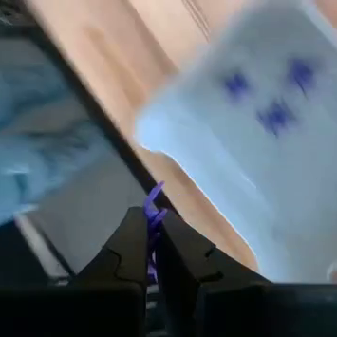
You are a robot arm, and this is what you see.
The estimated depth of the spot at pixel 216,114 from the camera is 30.4 centimeters.
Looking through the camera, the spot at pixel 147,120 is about 25.5 centimeters away.
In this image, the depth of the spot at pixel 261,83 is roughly 28.0 centimeters.
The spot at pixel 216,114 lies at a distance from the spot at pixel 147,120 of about 8.1 centimeters.
